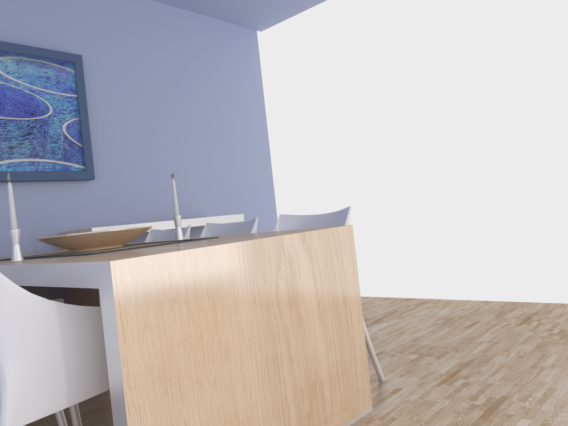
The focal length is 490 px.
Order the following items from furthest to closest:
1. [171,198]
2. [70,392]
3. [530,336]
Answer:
[171,198], [530,336], [70,392]

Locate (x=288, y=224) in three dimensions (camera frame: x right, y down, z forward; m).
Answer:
(0.02, 0.06, 2.45)

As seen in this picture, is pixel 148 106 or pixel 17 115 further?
pixel 148 106

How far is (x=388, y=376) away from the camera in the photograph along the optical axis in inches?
88.7

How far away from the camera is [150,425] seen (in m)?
1.20

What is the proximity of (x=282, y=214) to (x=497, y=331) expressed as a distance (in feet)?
4.67

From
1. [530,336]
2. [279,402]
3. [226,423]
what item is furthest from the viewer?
[530,336]

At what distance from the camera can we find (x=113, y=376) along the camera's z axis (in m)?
1.18

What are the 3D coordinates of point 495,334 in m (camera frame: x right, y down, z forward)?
(1.17, 0.68, 2.73)

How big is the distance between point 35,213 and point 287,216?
73.5 inches

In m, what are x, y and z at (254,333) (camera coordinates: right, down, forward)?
(-0.09, 0.36, 1.47)

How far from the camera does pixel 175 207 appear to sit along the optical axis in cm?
246

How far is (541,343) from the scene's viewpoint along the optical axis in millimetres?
2483

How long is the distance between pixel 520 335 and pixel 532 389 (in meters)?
0.79

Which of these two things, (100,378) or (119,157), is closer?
(100,378)

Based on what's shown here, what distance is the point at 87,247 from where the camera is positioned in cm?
212

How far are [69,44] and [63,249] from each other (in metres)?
1.48

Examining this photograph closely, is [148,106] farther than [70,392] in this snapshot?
Yes

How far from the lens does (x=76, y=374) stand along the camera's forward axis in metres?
1.23

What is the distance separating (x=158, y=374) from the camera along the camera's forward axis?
1.23 metres

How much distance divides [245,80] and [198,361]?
391 cm

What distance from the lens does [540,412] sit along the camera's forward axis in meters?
1.72

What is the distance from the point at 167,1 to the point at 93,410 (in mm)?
3310
